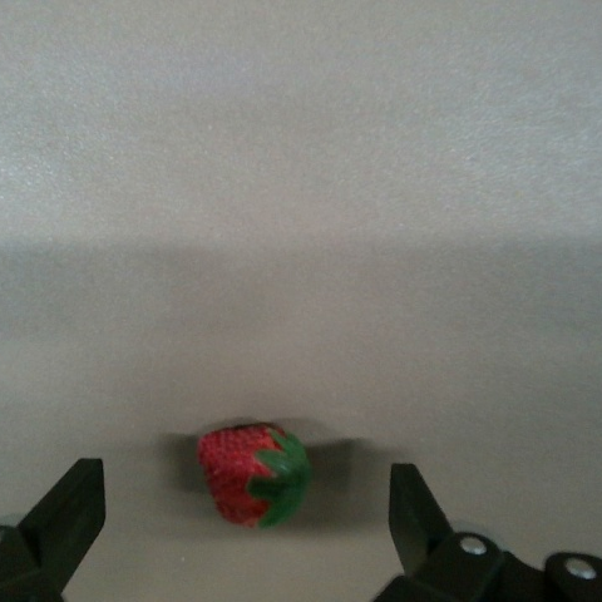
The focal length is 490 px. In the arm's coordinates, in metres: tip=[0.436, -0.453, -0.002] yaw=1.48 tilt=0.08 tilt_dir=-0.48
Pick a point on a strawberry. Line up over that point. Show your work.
Strawberry: at (256, 467)
Spot straight below the gripper: (248, 490)
Error right in the image ≈ 0.005 m
Error up in the image ≈ 0.013 m
Image right, in the arm's axes = (cos(yaw), sin(yaw)) = (cos(1.48), sin(1.48)) = (0.091, 0.996)
Image up, in the arm's axes = (-sin(yaw), cos(yaw)) = (-0.996, 0.091)
Move = error right · image right + error up · image up = 0.005 · (0.091, 0.996) + 0.013 · (-0.996, 0.091) = (-0.012, 0.006) m
New position = tip + move = (0.436, -0.453) + (-0.012, 0.006) = (0.424, -0.447) m
Distance to move = √((-0.012)² + 0.006²) = 0.013 m
Lined up to begin with (within 0.02 m)? 0.013 < 0.02, so yes
